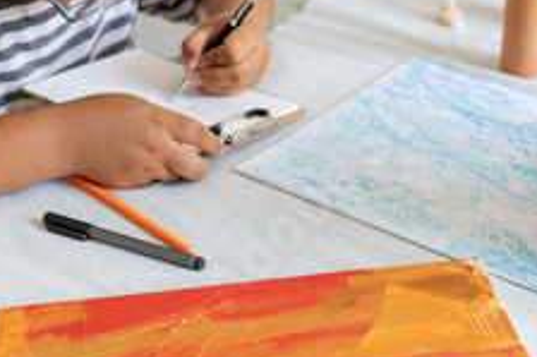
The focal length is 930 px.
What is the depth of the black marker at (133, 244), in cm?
74.5
